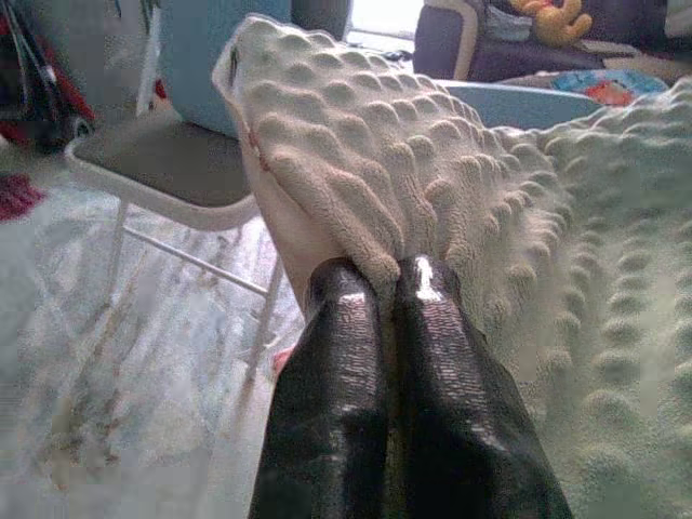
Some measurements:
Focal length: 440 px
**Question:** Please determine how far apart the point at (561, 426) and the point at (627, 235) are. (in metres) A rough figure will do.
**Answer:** 0.09 metres.

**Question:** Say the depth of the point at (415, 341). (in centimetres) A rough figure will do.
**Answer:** 7 centimetres.

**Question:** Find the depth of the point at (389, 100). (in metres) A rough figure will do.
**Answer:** 0.15 metres.

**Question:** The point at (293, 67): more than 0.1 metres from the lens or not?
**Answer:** Yes.

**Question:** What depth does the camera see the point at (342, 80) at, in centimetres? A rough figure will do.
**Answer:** 14 centimetres.

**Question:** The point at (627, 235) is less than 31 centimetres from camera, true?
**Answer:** Yes.

